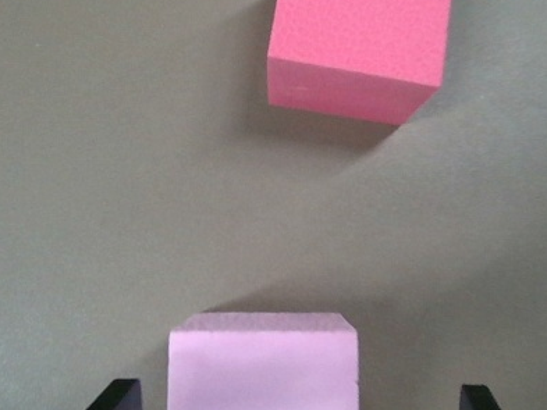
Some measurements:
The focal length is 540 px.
Q: What's the z-distance of the red-pink block seen at (x=363, y=6) from the camera?
Options: 4cm | 37cm | 9cm | 18cm
A: 18cm
Q: Next: depth of pixel (x=347, y=281) minus depth of pixel (x=263, y=342).
Options: 6cm | 10cm
A: 6cm
Q: how far is the red-pink block seen at (x=363, y=6) from pixel (x=53, y=268) in real life
Options: 16cm | 23cm
A: 16cm
Q: Find the depth of pixel (x=453, y=385).
Options: 23cm | 13cm
A: 23cm
Q: Depth to pixel (x=53, y=268), please.
Options: 5cm | 23cm | 11cm
A: 23cm
Q: Tell me how far into the scene pixel (x=137, y=249) sits, measured from the camera.
Options: 43cm | 23cm
A: 23cm
Q: Of pixel (x=351, y=366) and pixel (x=432, y=117), is the latter farther from the camera?
Options: No | Yes
A: Yes
